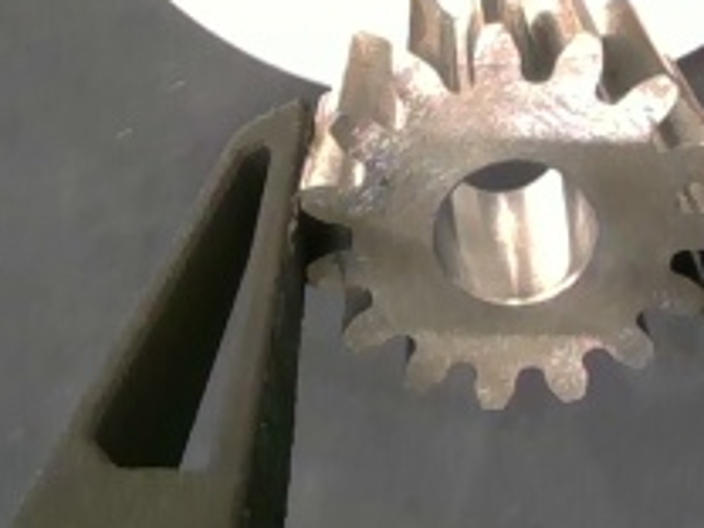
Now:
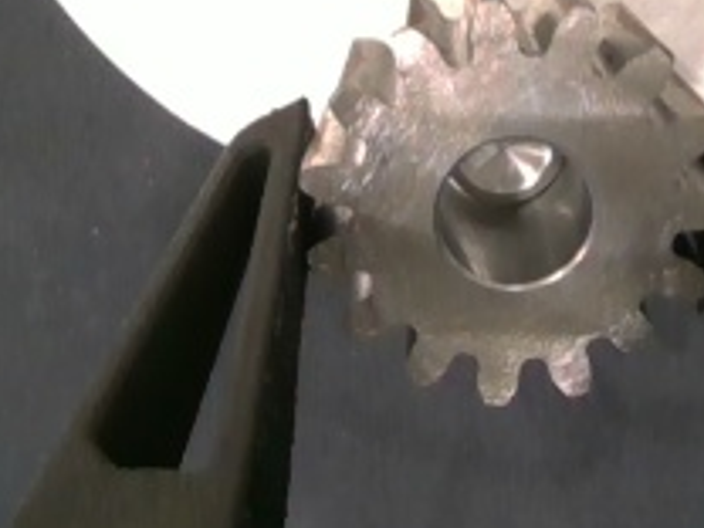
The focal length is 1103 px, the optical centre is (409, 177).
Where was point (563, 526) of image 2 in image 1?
[557, 413]
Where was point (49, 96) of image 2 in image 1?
[82, 4]
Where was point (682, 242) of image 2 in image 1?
on the gripper
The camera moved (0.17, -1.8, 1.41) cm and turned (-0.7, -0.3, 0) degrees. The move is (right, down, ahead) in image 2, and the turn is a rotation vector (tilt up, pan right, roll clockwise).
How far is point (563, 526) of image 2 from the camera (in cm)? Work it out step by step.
Match in image 1: (557, 413)
Lens distortion: small
Without the rotation = (557, 413) rotated by (0.7, 0.3, 0) degrees = (563, 399)
Parallax in y = 399 - 526 = -127 px
Pixels from centre = 399 - 177 = 222 px
Depth = (focal length · move down - pixels from centre · move ahead) / parallax = (1103 · (-1.8) - 222 · 1.41) / (-127) = (-1985.4 - 313.02) / (-127) = -2298.42 / (-127) = 18.1 cm
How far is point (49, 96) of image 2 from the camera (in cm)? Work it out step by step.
Match in image 1: (82, 4)
Lens distortion: small
Without the rotation = (82, 4) rotated by (0.7, 0.3, 0) degrees = (88, -10)
Parallax in y = -10 - 96 = -106 px
Pixels from centre = -10 - 177 = -187 px
Depth = (focal length · move down - pixels from centre · move ahead) / parallax = (1103 · (-1.8) - (-187) · 1.41) / (-106) = (-1985.4 - (-263.67)) / (-106) = -1721.73 / (-106) = 16.2 cm
